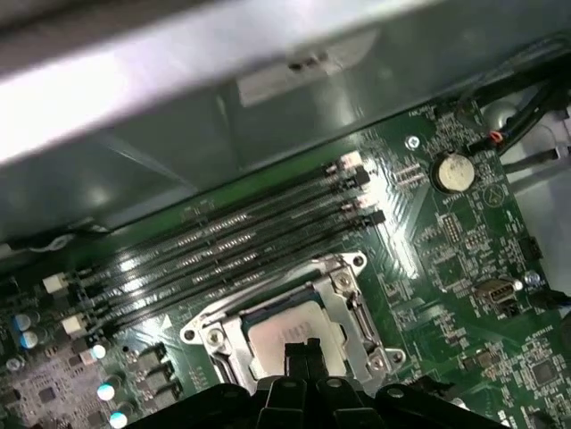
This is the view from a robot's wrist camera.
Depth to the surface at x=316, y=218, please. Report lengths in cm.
Relative to the camera, the surface at x=316, y=218 sits at a depth of 18.2 centimetres.
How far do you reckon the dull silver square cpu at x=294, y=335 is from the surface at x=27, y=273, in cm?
Measured point to point, the dull silver square cpu at x=294, y=335 and the surface at x=27, y=273 are 13.5 centimetres apart.
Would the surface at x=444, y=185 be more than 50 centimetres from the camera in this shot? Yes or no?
No
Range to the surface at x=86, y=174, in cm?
The estimated depth of the surface at x=86, y=174 from the camera is 9.2 centimetres.
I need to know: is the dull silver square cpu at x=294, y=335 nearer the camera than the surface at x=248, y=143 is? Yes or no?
No
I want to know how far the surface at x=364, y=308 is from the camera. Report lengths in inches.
From where the picture was taken, the surface at x=364, y=308 is about 7.1 inches away.
